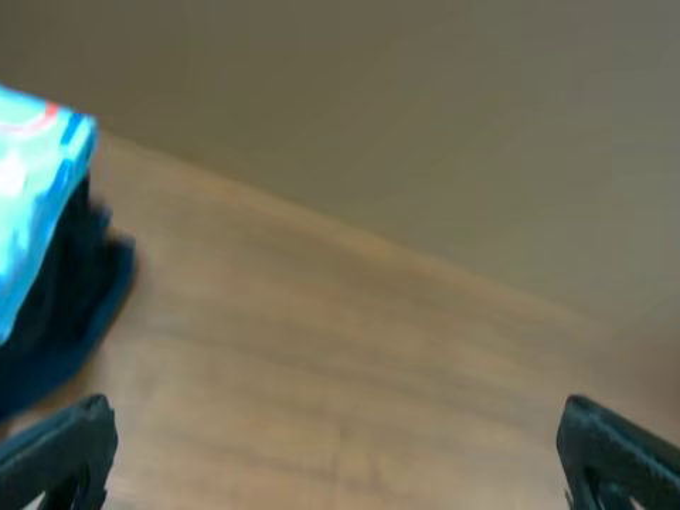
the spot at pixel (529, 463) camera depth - 17.8 inches
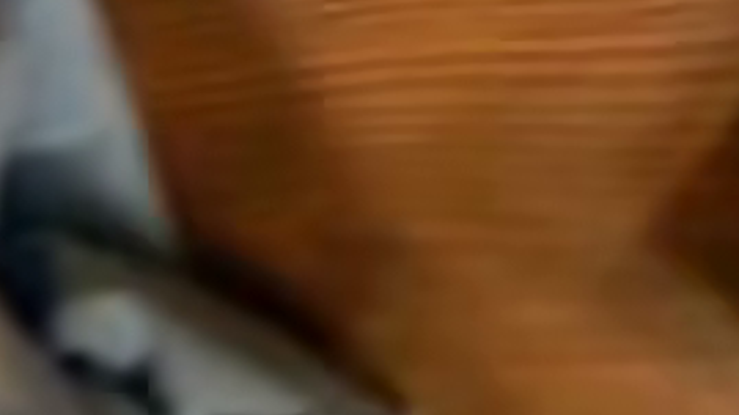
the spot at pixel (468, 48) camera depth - 5.3 inches
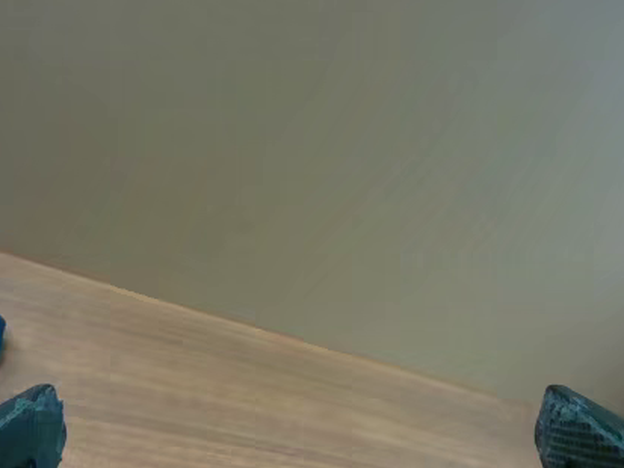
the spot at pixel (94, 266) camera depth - 23.9 inches
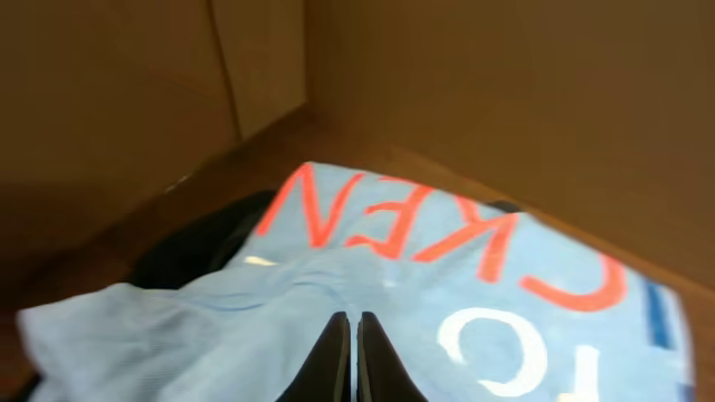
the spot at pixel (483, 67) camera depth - 12.6 inches
